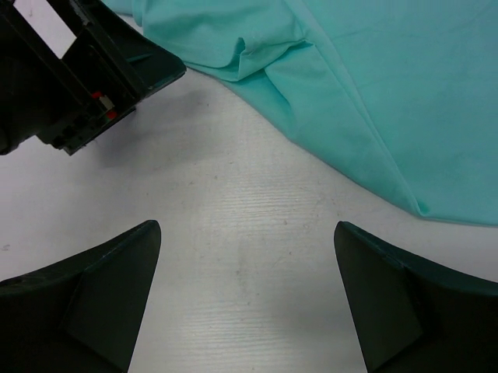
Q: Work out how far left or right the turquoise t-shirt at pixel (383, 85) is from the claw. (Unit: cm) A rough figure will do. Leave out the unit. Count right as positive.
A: 12
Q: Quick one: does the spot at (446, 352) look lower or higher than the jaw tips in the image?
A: lower
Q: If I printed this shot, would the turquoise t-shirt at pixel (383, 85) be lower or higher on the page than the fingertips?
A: higher
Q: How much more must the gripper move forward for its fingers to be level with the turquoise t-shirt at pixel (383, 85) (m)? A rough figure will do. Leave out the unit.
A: 0.16
